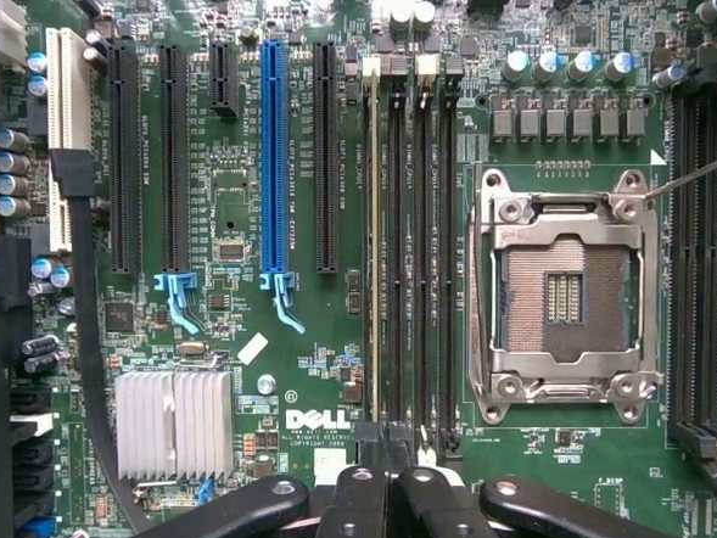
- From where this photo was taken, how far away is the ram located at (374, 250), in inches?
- approximately 7.5 inches
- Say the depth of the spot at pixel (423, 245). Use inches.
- approximately 7.6 inches
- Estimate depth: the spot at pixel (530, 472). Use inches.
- approximately 7.7 inches
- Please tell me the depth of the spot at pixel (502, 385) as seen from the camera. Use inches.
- approximately 7.5 inches
